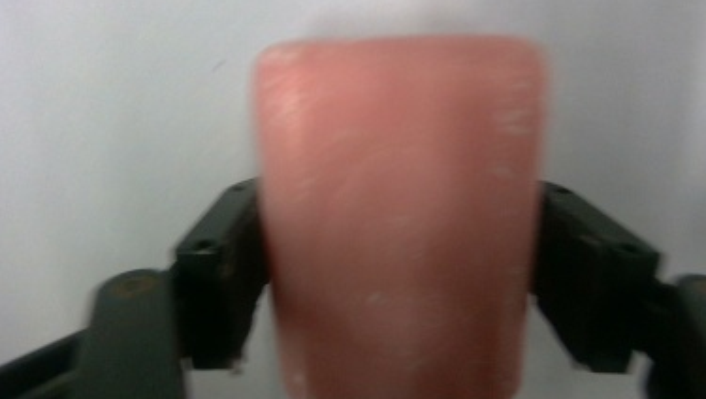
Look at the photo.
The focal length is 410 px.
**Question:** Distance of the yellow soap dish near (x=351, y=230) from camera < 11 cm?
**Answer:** No yellow soap dish in this image

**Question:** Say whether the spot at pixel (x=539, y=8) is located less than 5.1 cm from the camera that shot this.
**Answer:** No

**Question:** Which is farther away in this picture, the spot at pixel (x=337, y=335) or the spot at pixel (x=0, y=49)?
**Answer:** The spot at pixel (x=0, y=49)

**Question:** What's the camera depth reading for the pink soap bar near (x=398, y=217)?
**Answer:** 6.5 cm

